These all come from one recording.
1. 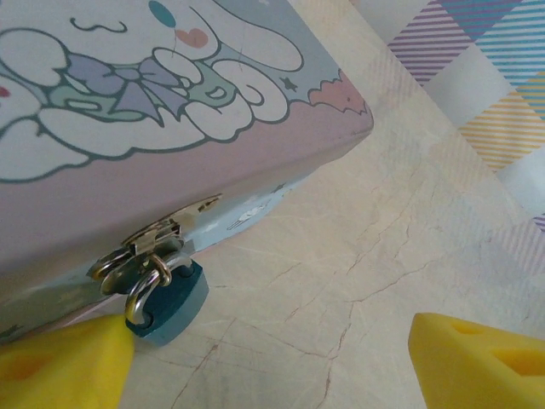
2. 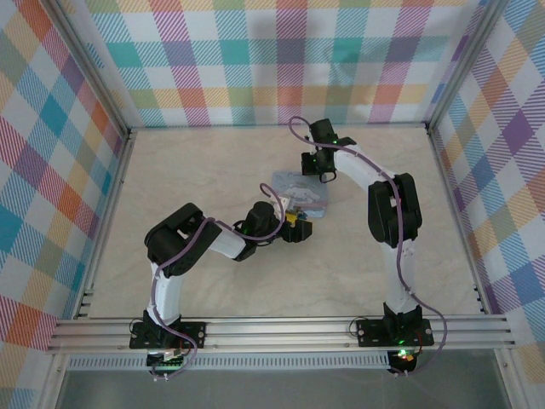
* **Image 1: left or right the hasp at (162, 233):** left
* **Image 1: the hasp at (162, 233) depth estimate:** 7.3 centimeters
